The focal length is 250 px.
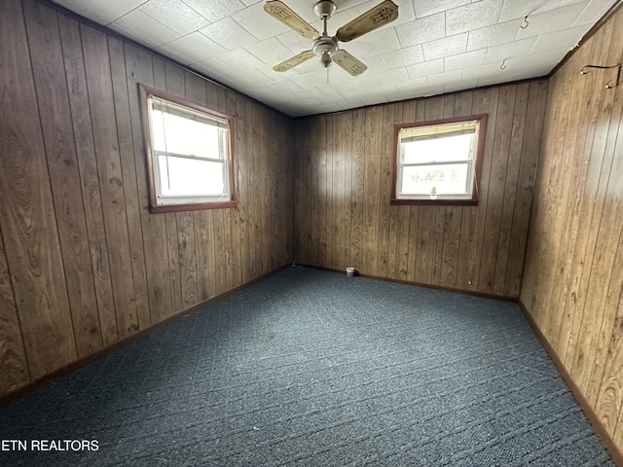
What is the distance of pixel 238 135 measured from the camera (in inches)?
115

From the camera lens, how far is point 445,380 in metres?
1.59

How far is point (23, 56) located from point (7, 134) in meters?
0.47

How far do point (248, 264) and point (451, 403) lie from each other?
2.52m

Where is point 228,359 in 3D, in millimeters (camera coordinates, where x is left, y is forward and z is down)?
(612, 1805, 927)

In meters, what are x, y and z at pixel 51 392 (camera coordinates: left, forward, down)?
(1.58, 1.49, 0.97)

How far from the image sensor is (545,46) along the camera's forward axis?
1880mm

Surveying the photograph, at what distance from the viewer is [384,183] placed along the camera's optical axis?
328 cm

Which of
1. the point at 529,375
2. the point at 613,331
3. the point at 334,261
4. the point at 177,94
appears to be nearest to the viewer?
the point at 613,331

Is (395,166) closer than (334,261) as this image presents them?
Yes

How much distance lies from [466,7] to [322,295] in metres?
2.71

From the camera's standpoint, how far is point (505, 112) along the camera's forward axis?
259 centimetres

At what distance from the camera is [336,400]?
1444mm

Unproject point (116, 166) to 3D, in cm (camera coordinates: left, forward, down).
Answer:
(148, 186, -50)

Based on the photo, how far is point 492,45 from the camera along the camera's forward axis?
1.88 meters

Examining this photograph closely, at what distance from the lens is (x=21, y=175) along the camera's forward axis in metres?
1.42

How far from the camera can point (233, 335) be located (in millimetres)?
2123

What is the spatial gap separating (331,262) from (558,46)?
3145 millimetres

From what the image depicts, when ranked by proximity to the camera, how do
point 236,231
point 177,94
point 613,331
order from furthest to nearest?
point 236,231, point 177,94, point 613,331

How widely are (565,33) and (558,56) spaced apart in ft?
1.36

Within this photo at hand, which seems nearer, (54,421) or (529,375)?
(54,421)

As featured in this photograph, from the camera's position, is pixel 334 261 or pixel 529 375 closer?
pixel 529 375

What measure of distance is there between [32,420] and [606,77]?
3765 mm
